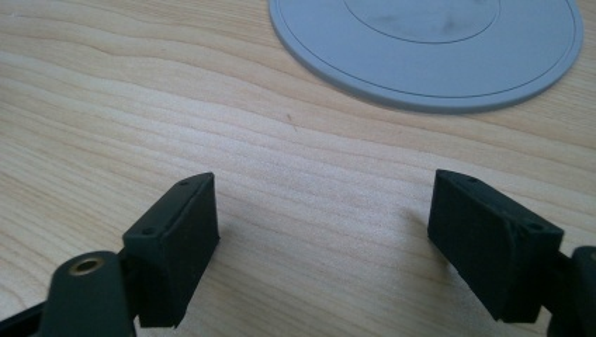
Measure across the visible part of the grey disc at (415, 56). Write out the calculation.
Actual span ≈ 13.2 cm
Edge pixels: (295, 56), (577, 56)
Span in pixels = 577 - 295 = 282 px
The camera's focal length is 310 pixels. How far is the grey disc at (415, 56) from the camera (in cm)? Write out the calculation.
Distance from the camera = focal length × actual span / span in pixels = 310 × 13.2 / 282 = 14.5 cm
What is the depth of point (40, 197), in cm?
11.0
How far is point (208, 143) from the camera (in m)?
0.12
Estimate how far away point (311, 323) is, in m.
0.09
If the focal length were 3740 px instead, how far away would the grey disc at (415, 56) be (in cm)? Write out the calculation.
Distance from the camera = focal length × actual span / span in pixels = 3740 × 13.2 / 282 = 175.1 cm
